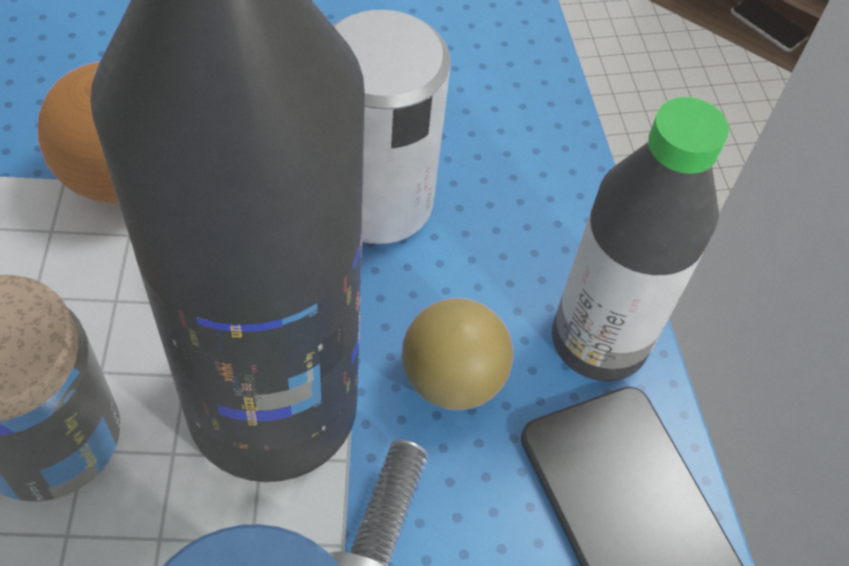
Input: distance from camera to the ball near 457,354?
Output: approx. 49cm
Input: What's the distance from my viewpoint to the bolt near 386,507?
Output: approx. 47cm
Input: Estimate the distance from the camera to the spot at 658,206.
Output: approx. 43cm
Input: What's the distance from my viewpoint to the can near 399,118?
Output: approx. 49cm
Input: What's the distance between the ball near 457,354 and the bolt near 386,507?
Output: approx. 8cm
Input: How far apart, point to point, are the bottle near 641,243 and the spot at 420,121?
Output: approx. 13cm
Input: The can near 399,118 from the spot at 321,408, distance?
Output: approx. 14cm
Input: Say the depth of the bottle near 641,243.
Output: approx. 44cm
